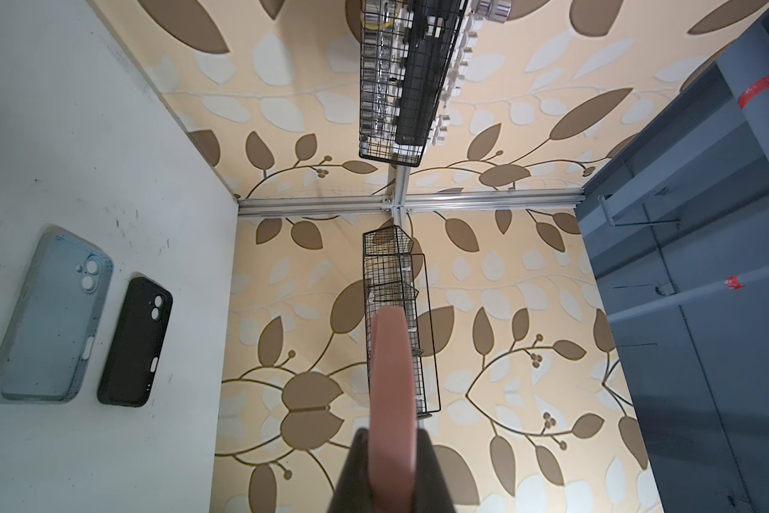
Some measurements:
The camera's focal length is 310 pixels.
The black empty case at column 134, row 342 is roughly 3 inches across.
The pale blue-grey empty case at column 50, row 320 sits 12 inches from the camera.
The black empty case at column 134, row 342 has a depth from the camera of 16 inches.
